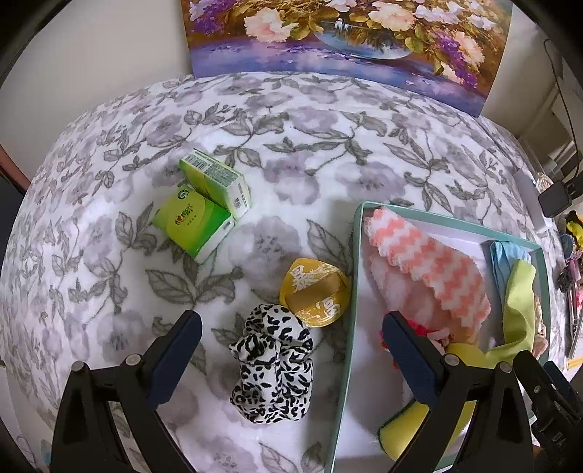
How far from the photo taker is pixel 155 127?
25.8cm

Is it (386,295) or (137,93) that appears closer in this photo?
(386,295)

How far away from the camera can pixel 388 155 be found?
229 mm

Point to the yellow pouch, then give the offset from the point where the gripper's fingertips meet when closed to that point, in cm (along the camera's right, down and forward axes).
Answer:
[315, 293], offset (1.8, -0.4, 2.8)

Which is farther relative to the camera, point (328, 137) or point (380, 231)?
point (328, 137)

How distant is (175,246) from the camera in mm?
191

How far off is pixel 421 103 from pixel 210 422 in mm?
520

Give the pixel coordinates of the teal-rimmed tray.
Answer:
(352, 291)

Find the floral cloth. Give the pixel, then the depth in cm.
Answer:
(292, 167), 21.9 cm

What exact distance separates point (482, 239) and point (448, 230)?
5.7 centimetres

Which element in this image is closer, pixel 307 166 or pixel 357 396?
pixel 357 396

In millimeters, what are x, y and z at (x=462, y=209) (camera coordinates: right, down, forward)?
(205, -48, 206)

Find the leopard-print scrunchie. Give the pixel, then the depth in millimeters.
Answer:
[273,368], 118 millimeters

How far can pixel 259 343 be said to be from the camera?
0.423ft

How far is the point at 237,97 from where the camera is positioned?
0.899 ft

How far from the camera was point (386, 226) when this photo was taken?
16.2 cm

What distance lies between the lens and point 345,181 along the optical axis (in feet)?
0.70

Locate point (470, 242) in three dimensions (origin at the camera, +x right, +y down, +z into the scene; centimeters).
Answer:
(19.8, -0.8, 18.8)

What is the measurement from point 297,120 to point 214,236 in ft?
0.56

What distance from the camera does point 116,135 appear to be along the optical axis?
26.4 cm

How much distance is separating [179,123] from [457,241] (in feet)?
1.26
